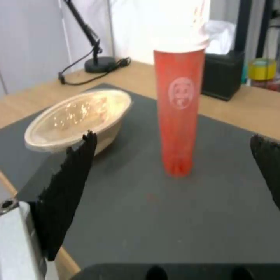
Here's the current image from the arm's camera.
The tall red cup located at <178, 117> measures 6 cm across.
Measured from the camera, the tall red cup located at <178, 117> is 29 cm away.
